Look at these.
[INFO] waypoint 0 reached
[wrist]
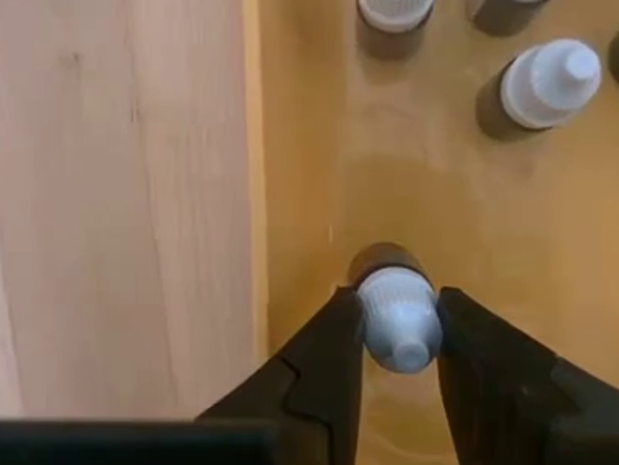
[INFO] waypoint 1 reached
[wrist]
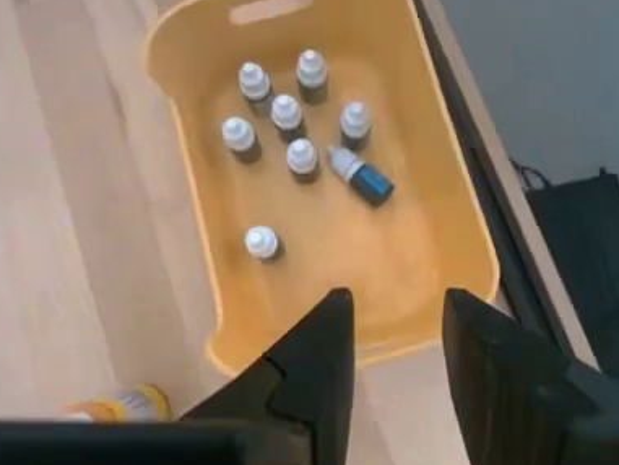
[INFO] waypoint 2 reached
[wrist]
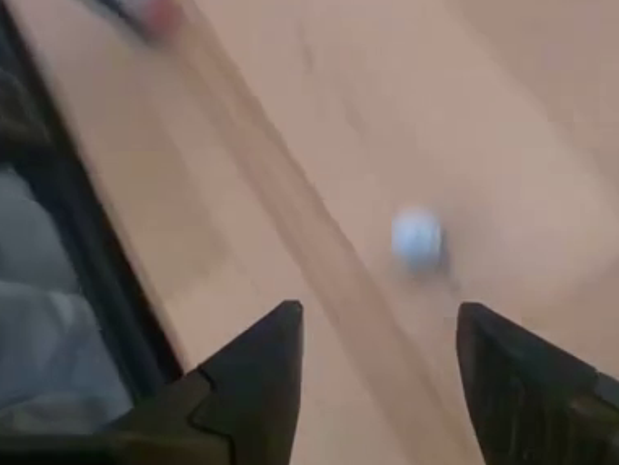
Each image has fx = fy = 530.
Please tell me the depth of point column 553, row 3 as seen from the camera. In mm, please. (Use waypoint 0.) 137mm
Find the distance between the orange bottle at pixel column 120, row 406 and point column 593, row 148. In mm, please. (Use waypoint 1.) 1184mm
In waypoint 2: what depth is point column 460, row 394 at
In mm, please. 204mm
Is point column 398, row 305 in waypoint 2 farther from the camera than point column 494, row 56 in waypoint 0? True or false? True
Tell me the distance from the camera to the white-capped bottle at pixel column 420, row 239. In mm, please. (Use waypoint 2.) 190mm
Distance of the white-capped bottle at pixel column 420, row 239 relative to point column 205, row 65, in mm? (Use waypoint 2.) 149mm
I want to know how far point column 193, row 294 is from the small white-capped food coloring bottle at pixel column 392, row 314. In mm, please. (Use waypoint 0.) 78mm
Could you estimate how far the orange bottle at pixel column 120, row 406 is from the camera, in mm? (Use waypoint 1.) 272mm
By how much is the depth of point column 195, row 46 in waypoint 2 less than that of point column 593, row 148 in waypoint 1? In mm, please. 881mm
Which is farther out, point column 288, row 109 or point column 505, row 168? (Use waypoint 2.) Point column 288, row 109
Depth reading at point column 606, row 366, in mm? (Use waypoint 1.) 626mm
